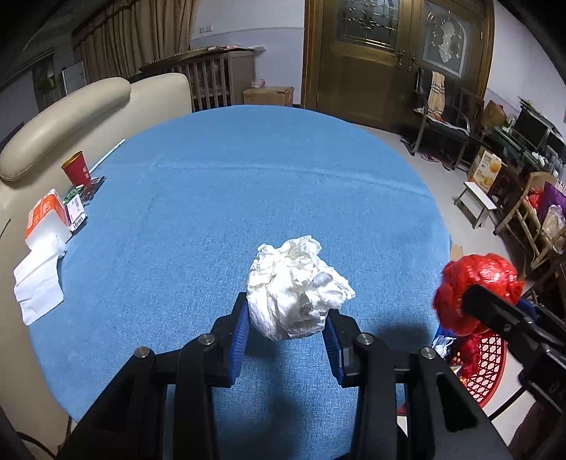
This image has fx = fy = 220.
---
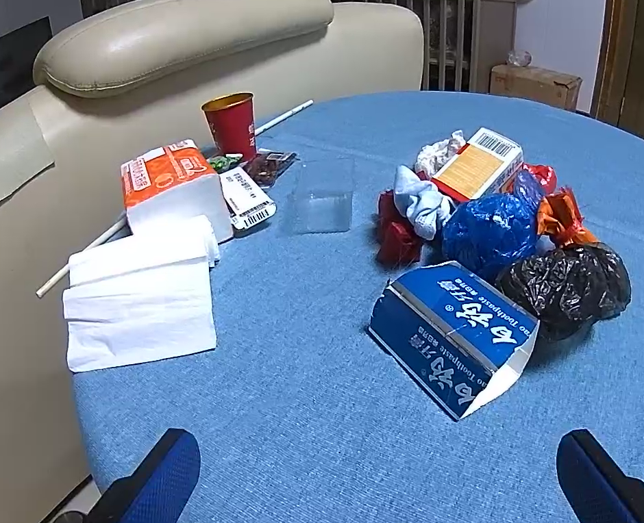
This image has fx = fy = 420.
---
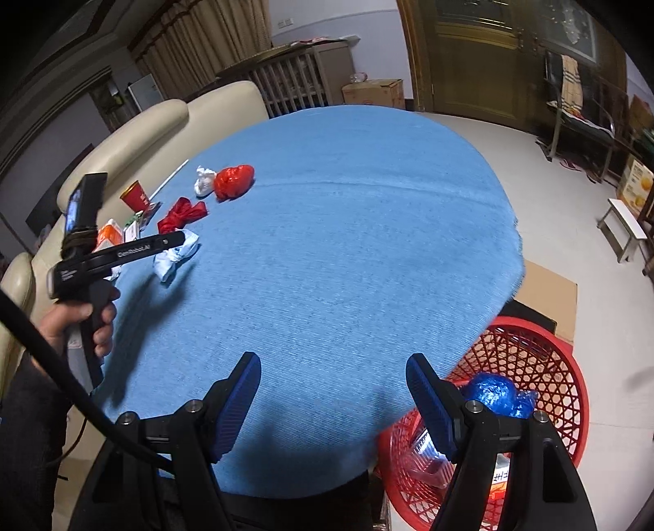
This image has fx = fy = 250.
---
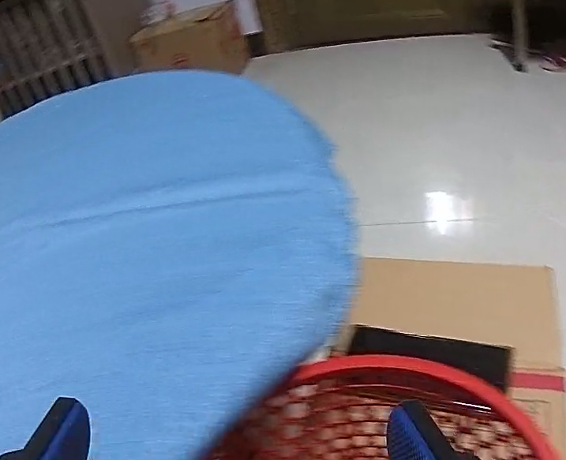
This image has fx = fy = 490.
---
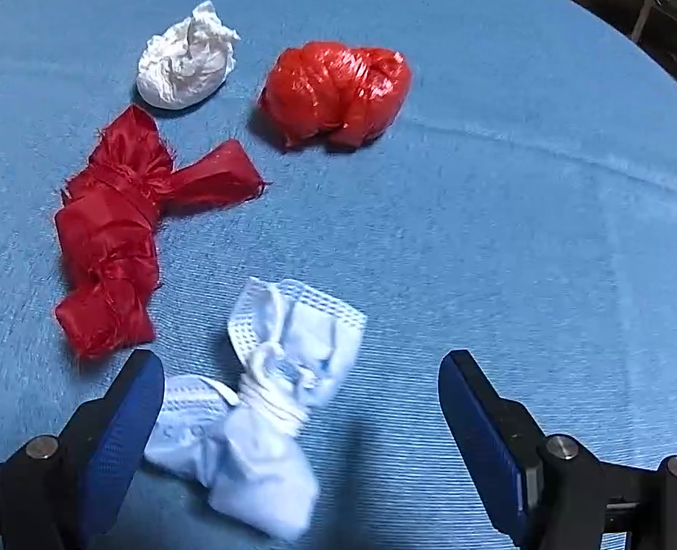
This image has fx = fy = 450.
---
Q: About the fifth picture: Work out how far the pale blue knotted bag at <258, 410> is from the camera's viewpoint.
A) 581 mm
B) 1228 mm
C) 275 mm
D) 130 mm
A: D) 130 mm
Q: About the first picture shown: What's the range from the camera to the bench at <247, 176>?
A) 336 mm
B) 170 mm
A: A) 336 mm
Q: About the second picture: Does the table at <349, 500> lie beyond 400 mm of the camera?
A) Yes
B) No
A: B) No
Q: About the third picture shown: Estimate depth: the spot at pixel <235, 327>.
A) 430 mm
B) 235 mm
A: B) 235 mm
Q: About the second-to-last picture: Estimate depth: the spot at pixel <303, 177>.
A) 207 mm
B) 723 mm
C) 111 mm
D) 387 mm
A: D) 387 mm
